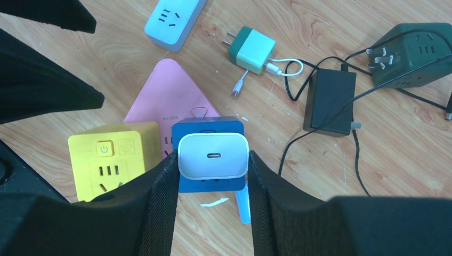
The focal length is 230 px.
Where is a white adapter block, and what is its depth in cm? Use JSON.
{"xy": [170, 23], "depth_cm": 27.1}
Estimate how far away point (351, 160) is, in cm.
27.9
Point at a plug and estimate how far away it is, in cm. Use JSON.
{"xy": [251, 46], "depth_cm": 26.7}
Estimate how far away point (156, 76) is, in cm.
24.2
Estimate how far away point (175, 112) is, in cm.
24.4
